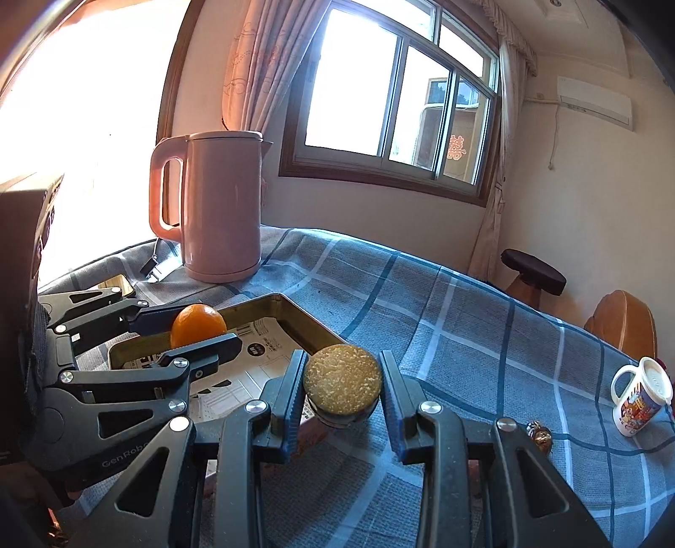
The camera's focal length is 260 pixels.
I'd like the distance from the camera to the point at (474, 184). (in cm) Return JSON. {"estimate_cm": 188.4}
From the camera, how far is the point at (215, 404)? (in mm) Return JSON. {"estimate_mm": 191}
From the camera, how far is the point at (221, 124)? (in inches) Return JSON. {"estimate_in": 31.6}
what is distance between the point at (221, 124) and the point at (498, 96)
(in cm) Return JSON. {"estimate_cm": 220.2}
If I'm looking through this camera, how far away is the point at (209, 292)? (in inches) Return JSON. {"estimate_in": 13.2}
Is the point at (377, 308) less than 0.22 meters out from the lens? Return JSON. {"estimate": false}
